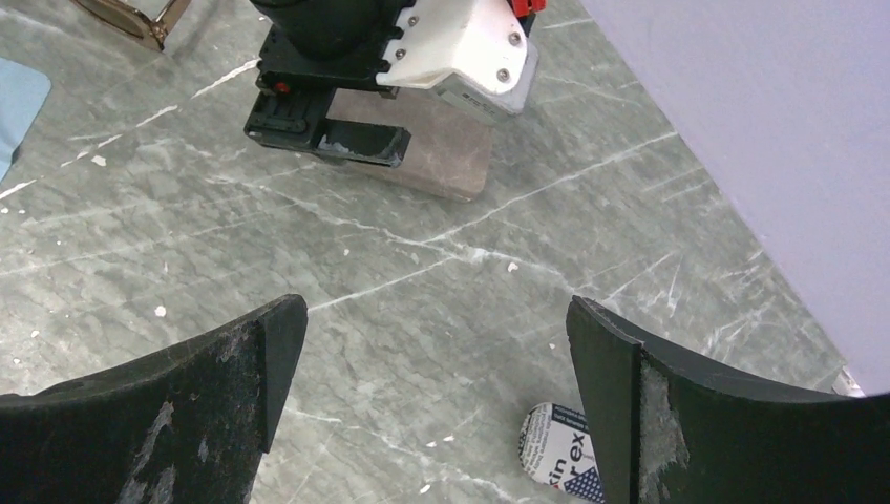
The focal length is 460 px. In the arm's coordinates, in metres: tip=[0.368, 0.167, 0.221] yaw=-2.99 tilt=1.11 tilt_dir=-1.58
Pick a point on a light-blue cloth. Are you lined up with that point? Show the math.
Light-blue cloth: pixel (23, 81)
Going straight down, the gripper lands at: (360, 331)
Error right in the picture: about -0.234 m
Error up in the picture: about 0.160 m
Picture right, in the arm's axes = (cos(yaw), sin(yaw)) = (cos(-2.99), sin(-2.99)) = (-0.989, -0.151)
Picture up, in the arm's axes = (-sin(yaw), cos(yaw)) = (0.151, -0.989)
Move = error right * picture right + error up * picture up = -0.234 * (-0.989, -0.151) + 0.160 * (0.151, -0.989) = (0.256, -0.123) m
Goal = tip + move = (0.368, 0.167) + (0.256, -0.123) = (0.624, 0.044) m
Length of the move = sqrt(0.256^2 + (-0.123)^2) = 0.284 m
Lined up (within 0.02 m)? 0.284 >= 0.02, so no
